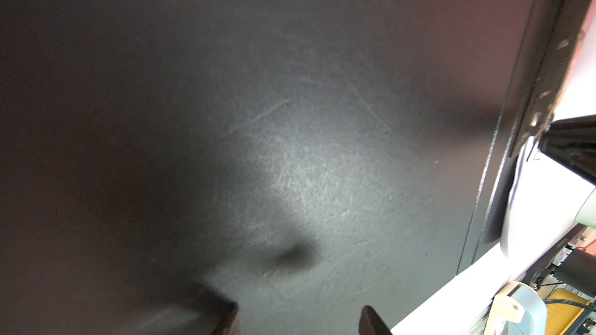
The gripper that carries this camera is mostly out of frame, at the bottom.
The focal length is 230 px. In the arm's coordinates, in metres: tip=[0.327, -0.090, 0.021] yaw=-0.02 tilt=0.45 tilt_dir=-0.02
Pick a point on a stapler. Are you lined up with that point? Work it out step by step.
Stapler: at (519, 309)
Going straight down, the gripper lands at: (282, 301)
Gap right in the image ≈ 0.359 m
Gap up in the image ≈ -0.194 m
Image right, in the arm's axes = (cos(yaw), sin(yaw)) = (cos(-0.02), sin(-0.02)) = (1.000, -0.020)
Image up, in the arm's axes = (-sin(yaw), cos(yaw)) = (0.020, 1.000)
Move = gap right × image right + gap up × image up = 0.359 × (1.000, -0.020) + (-0.194) × (0.020, 1.000) = (0.355, -0.201) m
New position = tip + move = (0.327, -0.090) + (0.355, -0.201) = (0.682, -0.291) m
Distance to move = √(0.355² + (-0.201)²) = 0.408 m
Lined up (within 0.02 m)? 0.408 ≥ 0.02, so no
